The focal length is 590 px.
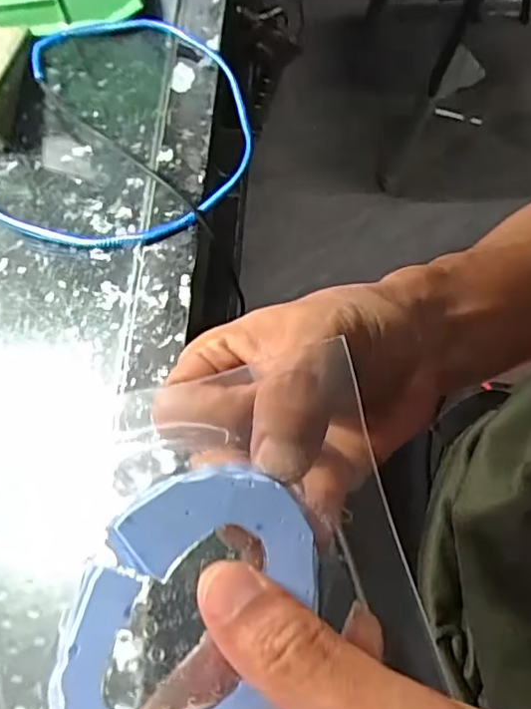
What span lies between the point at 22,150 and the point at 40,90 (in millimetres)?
44

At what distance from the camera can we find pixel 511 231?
32.0 cm

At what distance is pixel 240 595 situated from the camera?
139mm

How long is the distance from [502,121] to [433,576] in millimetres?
1301

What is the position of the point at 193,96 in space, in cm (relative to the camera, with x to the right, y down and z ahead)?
(-4.7, -17.2, 41.0)

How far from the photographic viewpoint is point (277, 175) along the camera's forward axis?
1499 millimetres

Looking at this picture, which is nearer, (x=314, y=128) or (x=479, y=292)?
(x=479, y=292)

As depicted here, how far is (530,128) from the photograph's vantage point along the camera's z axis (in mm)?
1455

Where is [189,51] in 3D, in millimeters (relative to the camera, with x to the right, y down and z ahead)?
(-52, -208, 427)

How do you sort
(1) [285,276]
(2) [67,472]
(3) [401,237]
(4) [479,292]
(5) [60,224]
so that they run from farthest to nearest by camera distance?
(3) [401,237]
(1) [285,276]
(5) [60,224]
(2) [67,472]
(4) [479,292]

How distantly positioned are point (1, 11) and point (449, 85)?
0.97 meters

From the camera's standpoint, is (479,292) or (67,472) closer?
(479,292)

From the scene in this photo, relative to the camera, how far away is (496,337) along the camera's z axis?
0.27 meters

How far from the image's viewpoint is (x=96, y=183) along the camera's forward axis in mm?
383

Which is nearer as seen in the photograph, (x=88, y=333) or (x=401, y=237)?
(x=88, y=333)

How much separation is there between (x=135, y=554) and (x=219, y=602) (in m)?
0.02

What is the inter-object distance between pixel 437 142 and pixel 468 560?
1.12 m

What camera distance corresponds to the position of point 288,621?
0.432 ft

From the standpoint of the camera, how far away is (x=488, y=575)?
36.4cm

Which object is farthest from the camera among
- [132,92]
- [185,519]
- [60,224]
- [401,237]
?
[401,237]

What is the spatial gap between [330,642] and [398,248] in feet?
4.07

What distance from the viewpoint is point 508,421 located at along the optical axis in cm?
41.1

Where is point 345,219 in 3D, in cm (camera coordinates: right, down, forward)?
(17.3, -28.8, 129.1)
